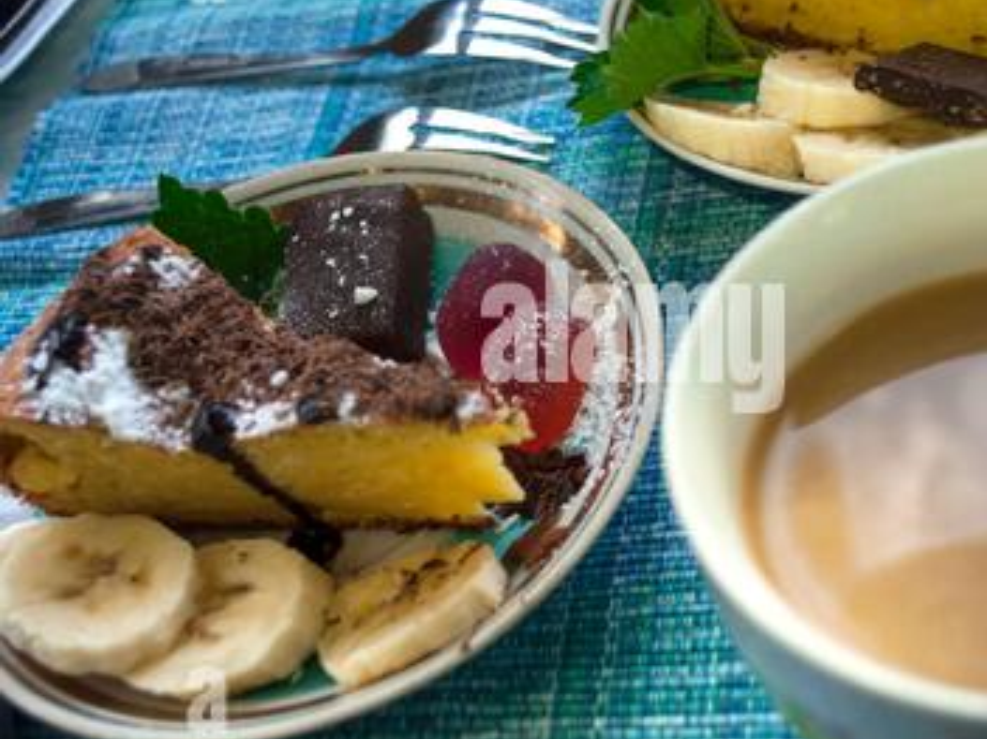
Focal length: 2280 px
which of pixel (757, 408) and the red jelly candy @ (515, 338) does the camera see from farther away

the red jelly candy @ (515, 338)

Let me know the depth of the banana slice @ (243, 622). Give it in centimeters. A rough figure will do. Spell it out.

forty-five centimetres

I want the depth gap: how far behind the dark chocolate piece @ (960, 85) is pixel (496, 49)? Give it in centimeters. A rough figure will do. Spell it out.

nine centimetres

Tell me the distance from the viewpoint to pixel (94, 613). Give it in centimeters. A rough figure will do. Spell it out.

forty-five centimetres

